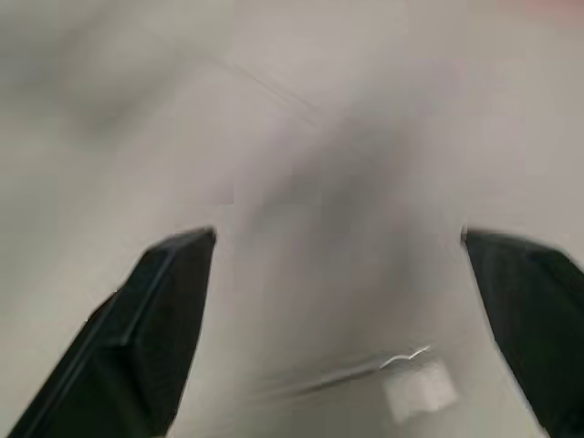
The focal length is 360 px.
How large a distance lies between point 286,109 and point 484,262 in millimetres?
191

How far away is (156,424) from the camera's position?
0.208ft

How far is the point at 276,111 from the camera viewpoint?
25.1cm

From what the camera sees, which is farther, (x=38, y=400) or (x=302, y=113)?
(x=302, y=113)

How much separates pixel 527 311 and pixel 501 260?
1.3 centimetres

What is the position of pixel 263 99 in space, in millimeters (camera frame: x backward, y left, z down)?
(-257, 19, -85)

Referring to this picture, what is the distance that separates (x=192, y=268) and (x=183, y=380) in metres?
0.02

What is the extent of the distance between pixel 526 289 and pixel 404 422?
0.10m

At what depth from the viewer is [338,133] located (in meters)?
0.24

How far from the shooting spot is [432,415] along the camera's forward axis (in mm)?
143

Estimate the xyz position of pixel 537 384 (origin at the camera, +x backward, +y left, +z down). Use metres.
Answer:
(-0.070, -0.048, 0.033)

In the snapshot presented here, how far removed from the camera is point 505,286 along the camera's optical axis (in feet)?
0.26

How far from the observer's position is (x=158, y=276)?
66mm

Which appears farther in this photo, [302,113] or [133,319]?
[302,113]

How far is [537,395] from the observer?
0.231 feet

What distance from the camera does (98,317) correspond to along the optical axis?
60 mm

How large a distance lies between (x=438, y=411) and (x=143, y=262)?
0.13 meters

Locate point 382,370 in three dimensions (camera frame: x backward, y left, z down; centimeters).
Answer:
(-15.7, -4.0, 6.6)

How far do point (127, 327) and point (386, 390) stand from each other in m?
0.13

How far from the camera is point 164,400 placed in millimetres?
66
